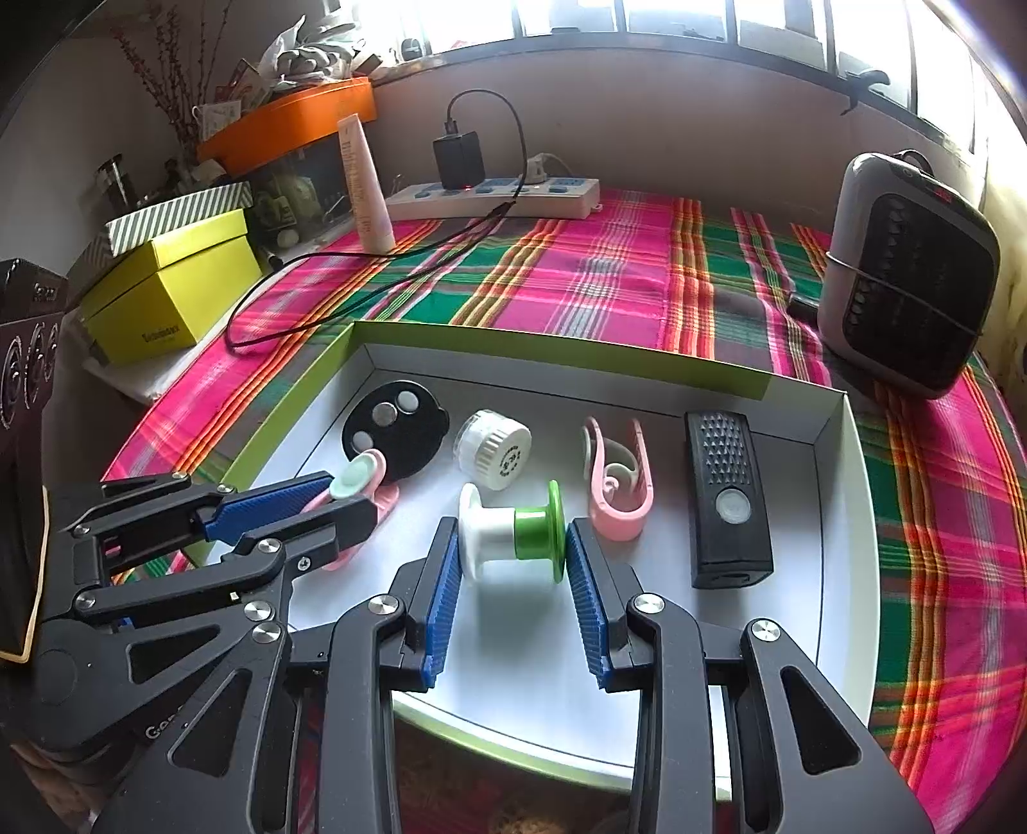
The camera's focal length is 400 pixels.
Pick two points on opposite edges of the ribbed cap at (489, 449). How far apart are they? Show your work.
Physical span ~ 2.8 cm
Edges: (458, 433), (522, 466)
Span in pixels = sqrt((522 - 458)**2 + (466 - 433)**2) = 72 px
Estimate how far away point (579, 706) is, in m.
0.100
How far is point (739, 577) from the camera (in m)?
0.103
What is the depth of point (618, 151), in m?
0.400
